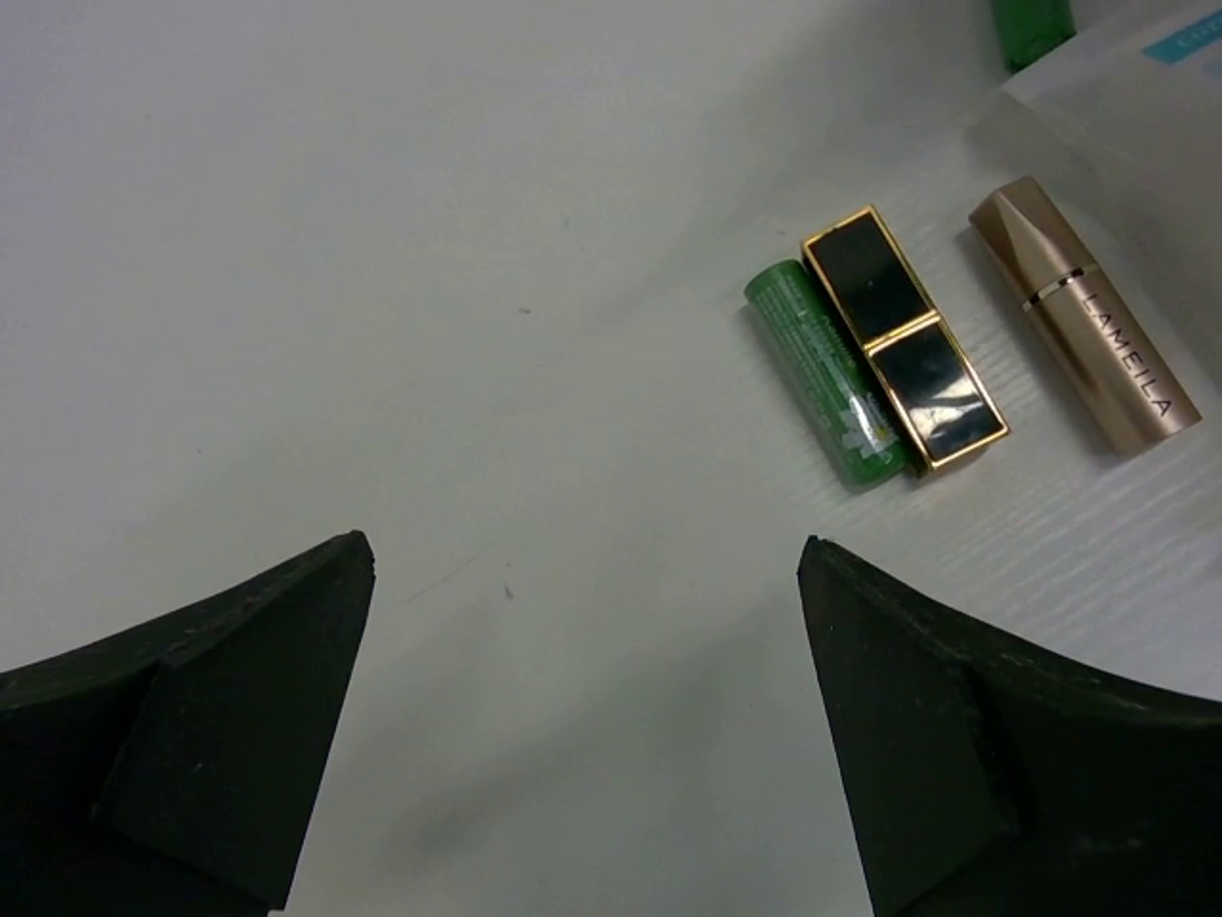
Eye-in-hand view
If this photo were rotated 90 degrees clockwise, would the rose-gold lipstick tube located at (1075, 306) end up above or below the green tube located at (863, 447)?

below

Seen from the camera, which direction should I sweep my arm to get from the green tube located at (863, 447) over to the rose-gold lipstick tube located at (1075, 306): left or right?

right

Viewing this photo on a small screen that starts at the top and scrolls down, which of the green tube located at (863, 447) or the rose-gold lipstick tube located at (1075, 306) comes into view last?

the green tube

